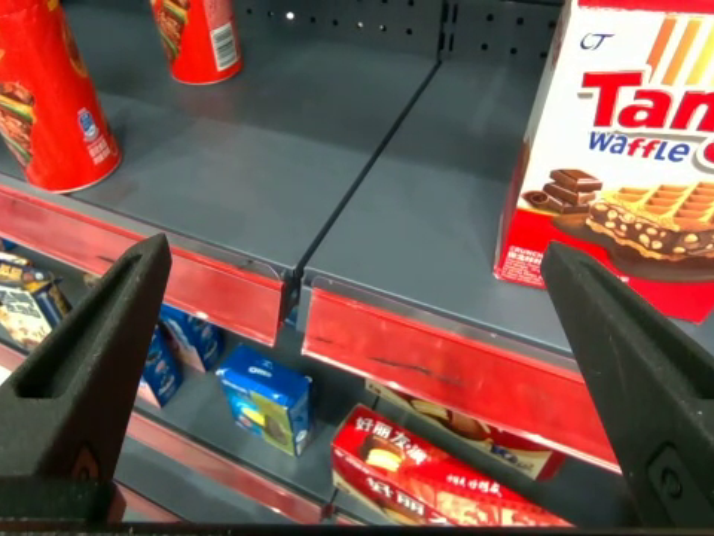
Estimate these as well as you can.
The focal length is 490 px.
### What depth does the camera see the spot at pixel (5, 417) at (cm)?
6.7 centimetres

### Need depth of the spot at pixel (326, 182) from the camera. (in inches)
13.2 inches

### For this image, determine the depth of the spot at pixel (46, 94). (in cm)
28.8 centimetres

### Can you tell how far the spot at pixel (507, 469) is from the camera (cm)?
62.1 centimetres

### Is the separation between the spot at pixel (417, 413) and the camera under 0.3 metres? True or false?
false

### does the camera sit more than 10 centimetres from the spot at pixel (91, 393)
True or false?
false

